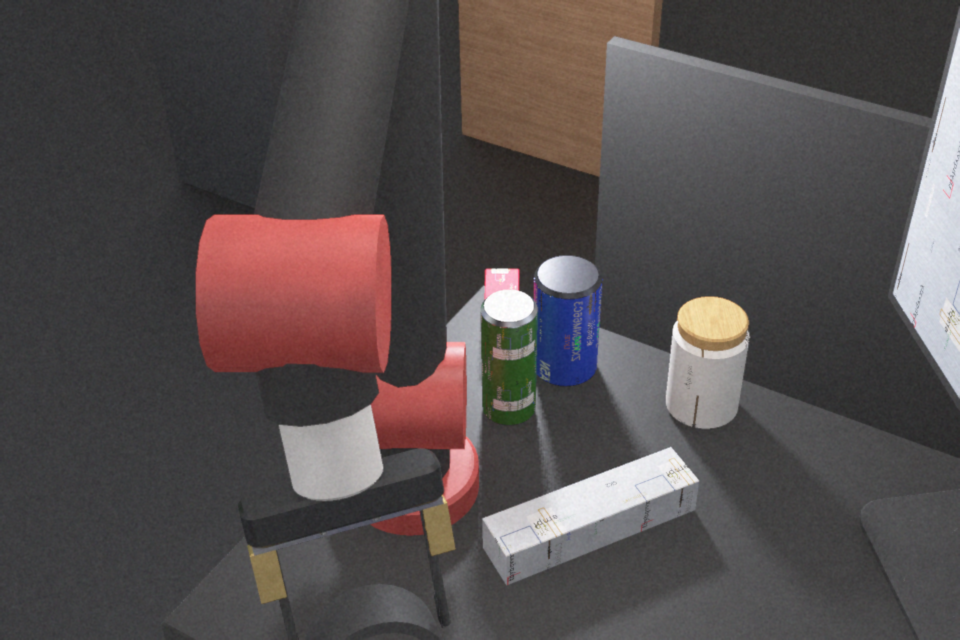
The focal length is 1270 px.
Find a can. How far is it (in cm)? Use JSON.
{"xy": [508, 357], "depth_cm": 117.9}
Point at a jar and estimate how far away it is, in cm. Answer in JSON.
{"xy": [707, 362], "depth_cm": 117.3}
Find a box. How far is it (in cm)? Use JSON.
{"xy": [588, 515], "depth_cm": 110.0}
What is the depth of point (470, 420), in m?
1.249
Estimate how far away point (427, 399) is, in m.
1.060
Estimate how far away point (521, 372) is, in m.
1.195
